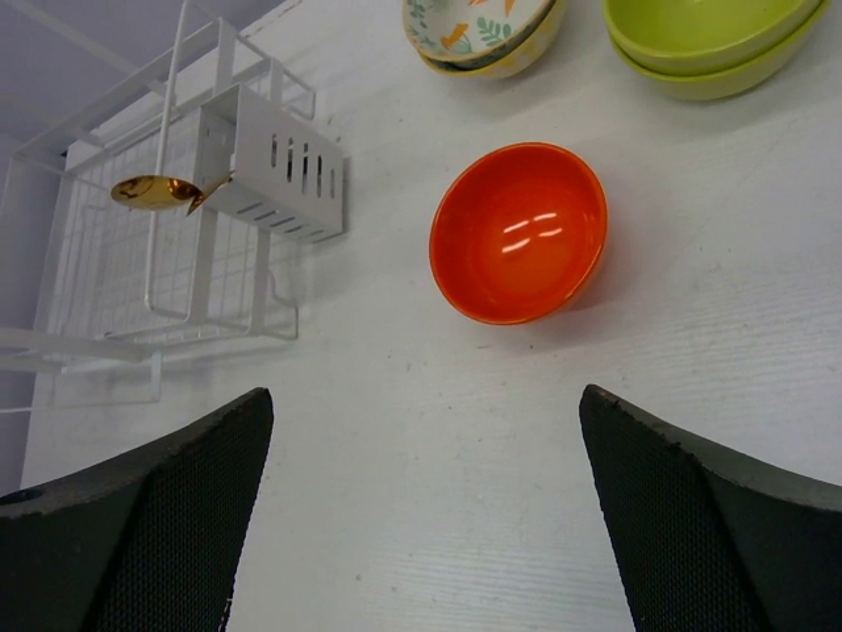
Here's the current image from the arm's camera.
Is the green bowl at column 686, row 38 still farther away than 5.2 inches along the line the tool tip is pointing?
Yes
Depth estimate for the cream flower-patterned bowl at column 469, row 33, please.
It's roughly 15.3 inches from the lens.
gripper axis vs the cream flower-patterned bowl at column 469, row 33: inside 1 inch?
No
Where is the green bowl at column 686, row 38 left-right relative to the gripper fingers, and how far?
About 6.1 inches to the right, I think.
